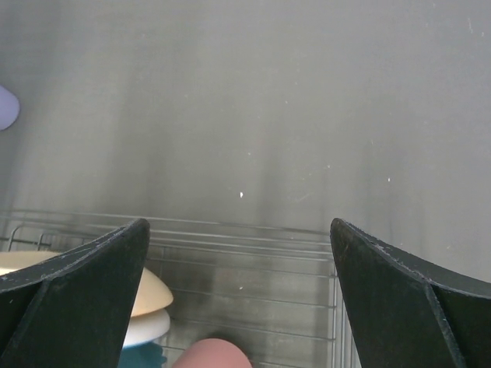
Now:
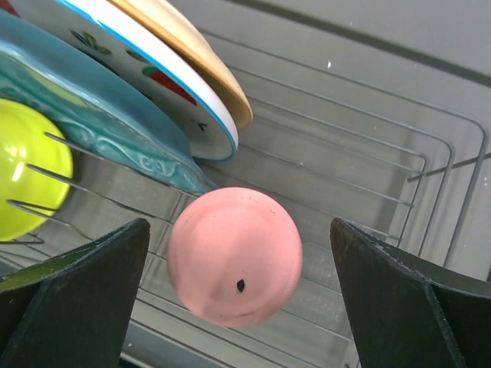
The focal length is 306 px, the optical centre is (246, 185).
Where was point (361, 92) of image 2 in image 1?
[272, 211]
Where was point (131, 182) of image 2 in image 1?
hidden
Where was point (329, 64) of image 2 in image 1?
[241, 194]
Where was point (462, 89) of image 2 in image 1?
[353, 183]
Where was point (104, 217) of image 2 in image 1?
out of view
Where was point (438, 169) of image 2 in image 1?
hidden
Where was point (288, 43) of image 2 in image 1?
[202, 186]
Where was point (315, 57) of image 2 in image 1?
[227, 192]
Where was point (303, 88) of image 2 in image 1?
[224, 222]
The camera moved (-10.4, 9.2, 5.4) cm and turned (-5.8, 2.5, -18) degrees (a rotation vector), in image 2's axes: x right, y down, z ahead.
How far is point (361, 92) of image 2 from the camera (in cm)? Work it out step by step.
Match in image 1: (272, 211)
Lens distortion: small
Without the rotation = (272, 211) rotated by (5.8, -2.5, 18) degrees = (254, 185)
Parallax in x = 254 - 361 = -107 px
Pixels from centre = 254 - 246 = 8 px
Depth = (focal length · move right - pixels from centre · move ahead) / parallax = (306 · (-10.4) - 8 · 5.4) / (-107) = (-3182.4 - 43.2) / (-107) = -3225.6 / (-107) = 30.1 cm
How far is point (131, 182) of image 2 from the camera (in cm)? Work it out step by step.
Match in image 1: hidden, so can't triangulate
Depth by eye ≈ 29.9 cm
